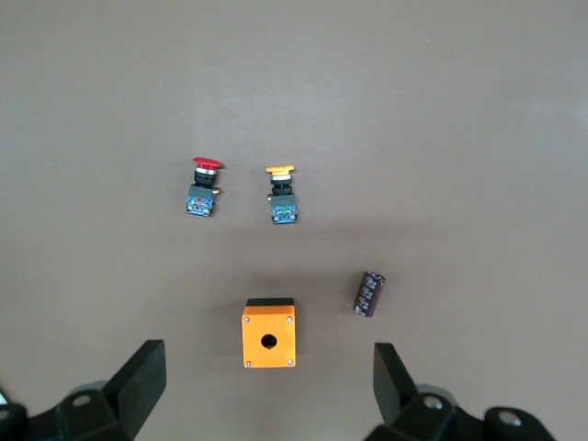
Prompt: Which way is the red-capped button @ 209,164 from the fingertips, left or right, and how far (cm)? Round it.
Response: Probably 11cm to the left.

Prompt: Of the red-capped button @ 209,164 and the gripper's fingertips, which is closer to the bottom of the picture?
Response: The gripper's fingertips are nearer the bottom of the picture than the red-capped button @ 209,164.

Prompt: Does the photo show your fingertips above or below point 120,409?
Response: The fingertips appear above point 120,409 in the photo.

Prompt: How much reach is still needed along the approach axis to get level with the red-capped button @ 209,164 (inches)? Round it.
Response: The red-capped button @ 209,164 is 13in ahead.

